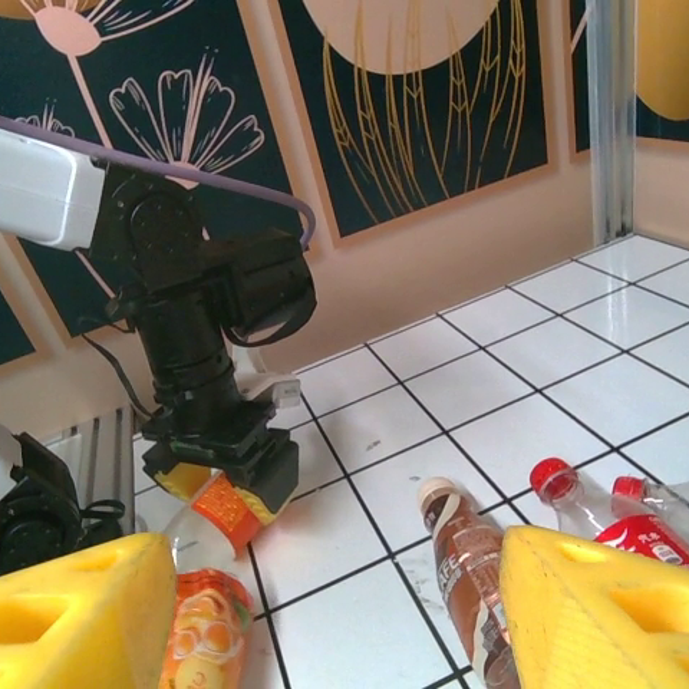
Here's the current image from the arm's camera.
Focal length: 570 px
What tool-frame translation puts the tip on the orange bottle located at [205, 632]? Give it in inches.

Left by 2.9 in, then down by 9.4 in, then forward by 6.5 in

